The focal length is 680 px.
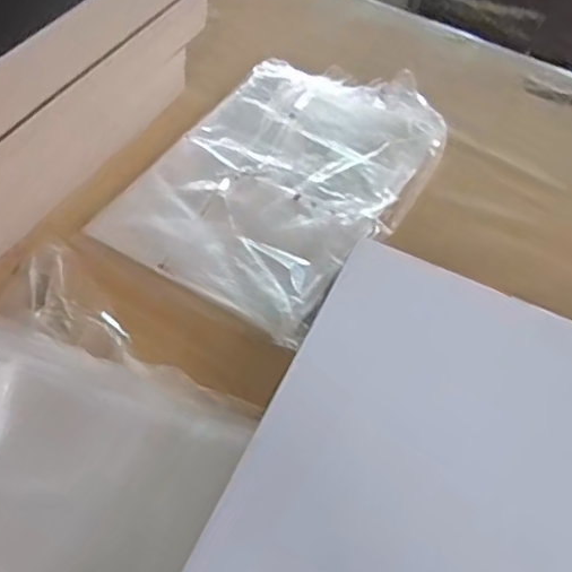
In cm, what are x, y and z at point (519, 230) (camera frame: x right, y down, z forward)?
(25.9, -6.3, 78.4)

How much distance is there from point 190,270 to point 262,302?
2.92 inches

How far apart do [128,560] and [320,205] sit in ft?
1.248

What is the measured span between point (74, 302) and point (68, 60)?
21.0 centimetres

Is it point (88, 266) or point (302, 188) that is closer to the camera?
point (88, 266)

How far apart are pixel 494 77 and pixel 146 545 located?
740 mm

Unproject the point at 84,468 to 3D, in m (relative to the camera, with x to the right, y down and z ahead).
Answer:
(-0.145, 0.131, 0.488)

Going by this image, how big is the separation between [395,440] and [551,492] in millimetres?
106

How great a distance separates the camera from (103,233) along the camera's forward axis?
0.627 metres

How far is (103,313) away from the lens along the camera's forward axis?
576mm

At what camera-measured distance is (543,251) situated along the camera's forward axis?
30.49 inches

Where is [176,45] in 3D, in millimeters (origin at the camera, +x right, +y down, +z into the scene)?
(-120, -263, 736)

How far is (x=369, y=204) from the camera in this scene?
0.696 metres

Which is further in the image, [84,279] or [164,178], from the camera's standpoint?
[164,178]

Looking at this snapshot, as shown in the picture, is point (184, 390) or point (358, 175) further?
point (358, 175)

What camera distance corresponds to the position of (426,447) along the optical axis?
504mm

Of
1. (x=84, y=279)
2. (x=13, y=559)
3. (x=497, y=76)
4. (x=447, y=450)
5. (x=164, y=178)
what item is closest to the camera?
(x=13, y=559)

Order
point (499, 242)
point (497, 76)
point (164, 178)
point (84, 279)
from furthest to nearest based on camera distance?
point (497, 76), point (499, 242), point (164, 178), point (84, 279)

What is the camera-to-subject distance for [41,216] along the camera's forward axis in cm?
64.2

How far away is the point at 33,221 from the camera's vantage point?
637 mm

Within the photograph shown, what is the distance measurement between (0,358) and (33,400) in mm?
46

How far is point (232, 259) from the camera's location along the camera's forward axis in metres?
0.627

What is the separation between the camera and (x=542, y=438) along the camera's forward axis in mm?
495
